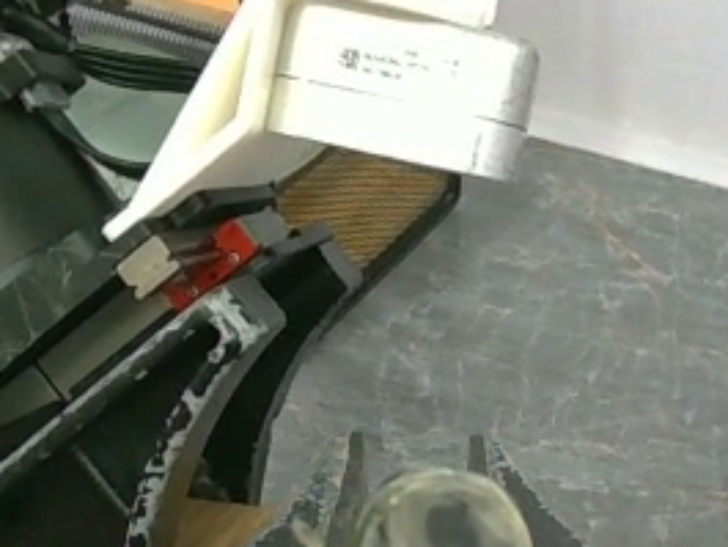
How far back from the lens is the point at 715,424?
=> 46.2 cm
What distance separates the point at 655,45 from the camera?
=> 61.7 cm
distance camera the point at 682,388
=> 48.0 cm
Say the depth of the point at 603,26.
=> 62.7 cm
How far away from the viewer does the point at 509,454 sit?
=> 45.0 cm
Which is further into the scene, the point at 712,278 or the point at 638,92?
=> the point at 638,92
